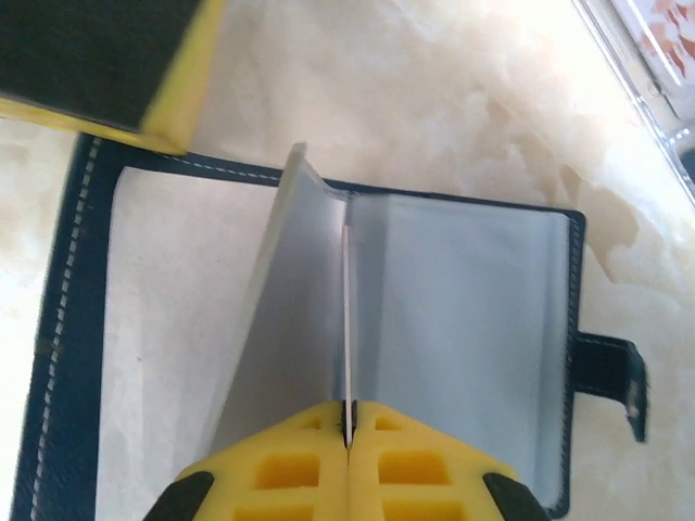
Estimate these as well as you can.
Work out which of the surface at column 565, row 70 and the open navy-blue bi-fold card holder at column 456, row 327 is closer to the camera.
open navy-blue bi-fold card holder at column 456, row 327
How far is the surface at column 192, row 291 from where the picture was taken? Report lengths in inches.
5.0
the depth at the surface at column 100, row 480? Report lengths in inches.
4.7
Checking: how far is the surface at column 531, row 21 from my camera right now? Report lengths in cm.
15.4
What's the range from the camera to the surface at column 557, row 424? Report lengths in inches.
5.6
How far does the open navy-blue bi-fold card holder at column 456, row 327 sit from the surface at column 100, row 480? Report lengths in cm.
11.1
